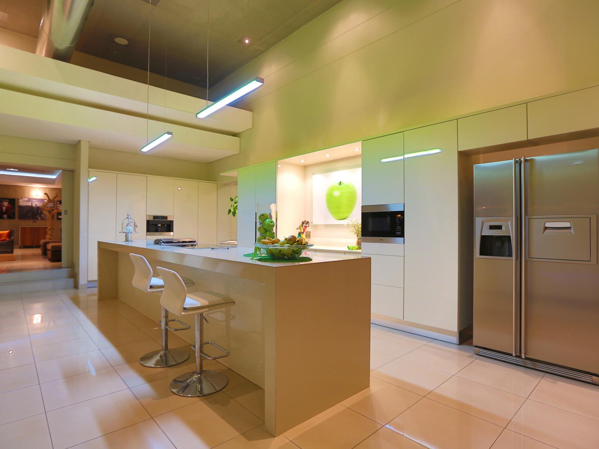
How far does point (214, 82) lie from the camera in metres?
7.57

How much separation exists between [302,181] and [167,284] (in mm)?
3699

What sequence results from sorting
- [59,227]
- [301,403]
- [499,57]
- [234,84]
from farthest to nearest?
[59,227] → [234,84] → [499,57] → [301,403]

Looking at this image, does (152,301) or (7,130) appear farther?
(7,130)

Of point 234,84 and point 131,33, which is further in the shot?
point 234,84

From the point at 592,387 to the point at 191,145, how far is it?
6.56 metres

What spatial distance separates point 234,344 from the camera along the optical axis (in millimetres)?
2574

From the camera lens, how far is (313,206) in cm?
548

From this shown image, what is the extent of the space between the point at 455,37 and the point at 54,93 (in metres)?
5.60

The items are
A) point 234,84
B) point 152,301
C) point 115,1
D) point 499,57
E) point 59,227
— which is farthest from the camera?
point 59,227

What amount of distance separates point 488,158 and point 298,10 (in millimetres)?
3693

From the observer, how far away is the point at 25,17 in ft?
16.7

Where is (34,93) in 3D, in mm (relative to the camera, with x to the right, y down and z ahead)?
(-3946, -1957, 4705)

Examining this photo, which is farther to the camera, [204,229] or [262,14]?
[204,229]

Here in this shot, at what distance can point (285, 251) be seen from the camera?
2036mm

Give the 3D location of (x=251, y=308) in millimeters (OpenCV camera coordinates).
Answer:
(-356, 626, 2368)

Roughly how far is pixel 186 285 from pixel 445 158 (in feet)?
9.32

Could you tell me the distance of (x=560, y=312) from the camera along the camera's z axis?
2547 mm

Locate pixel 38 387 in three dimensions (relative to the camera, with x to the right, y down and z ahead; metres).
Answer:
(-1.87, 1.17, 2.27)

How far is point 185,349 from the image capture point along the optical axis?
119 inches

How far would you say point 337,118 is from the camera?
4.97 m

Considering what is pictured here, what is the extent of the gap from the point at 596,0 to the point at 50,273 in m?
8.67

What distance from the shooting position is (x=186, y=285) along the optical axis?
9.60 feet
